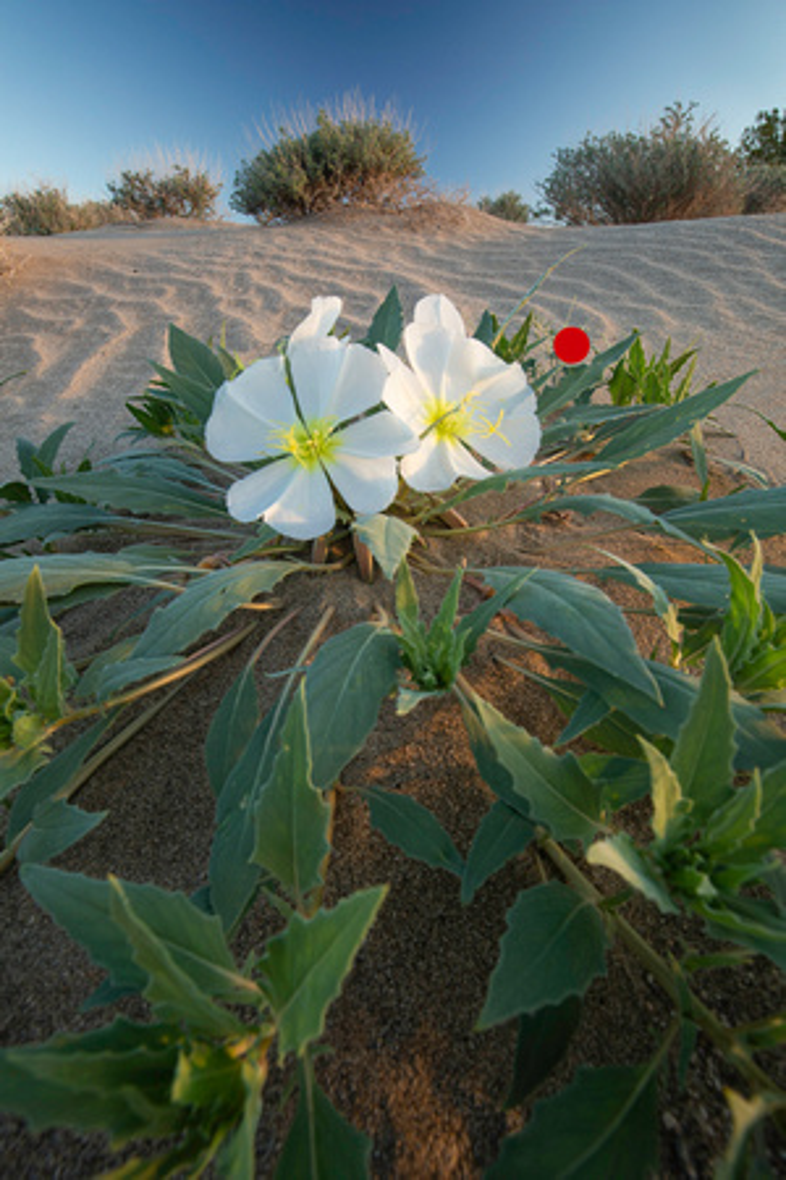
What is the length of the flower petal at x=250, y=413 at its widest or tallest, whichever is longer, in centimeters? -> It measures roughly 3.8 cm.
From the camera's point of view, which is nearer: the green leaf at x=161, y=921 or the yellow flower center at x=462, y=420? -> Going with the green leaf.
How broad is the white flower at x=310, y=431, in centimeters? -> Just about 8.0 cm.
